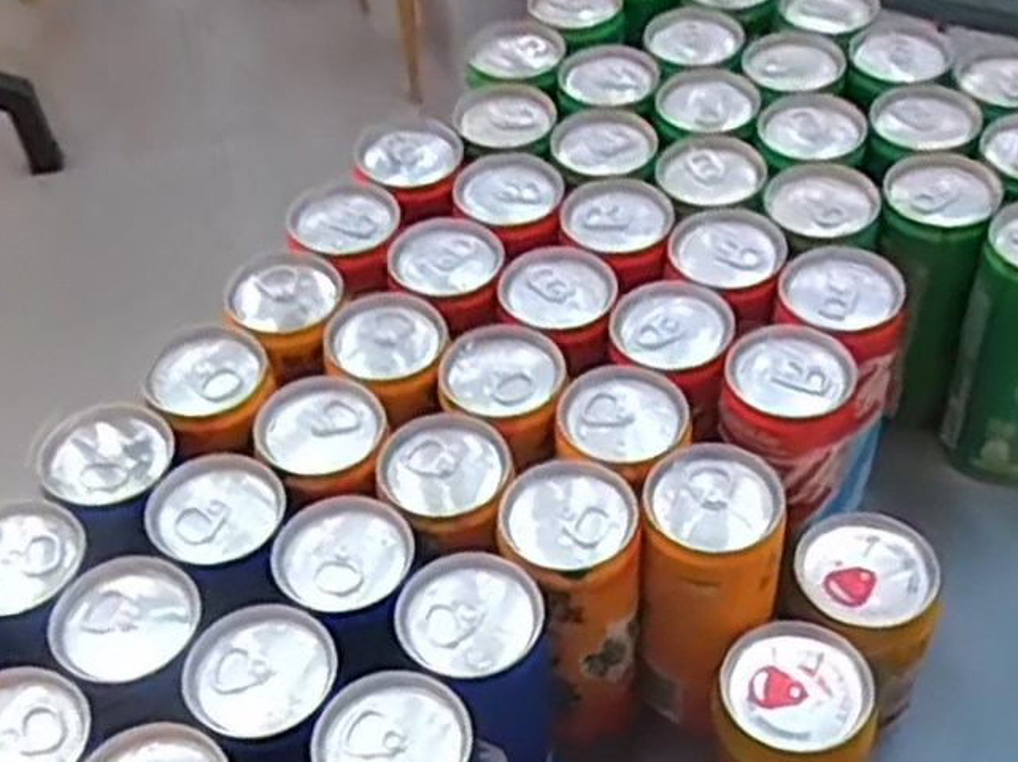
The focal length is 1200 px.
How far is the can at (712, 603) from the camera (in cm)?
50.9
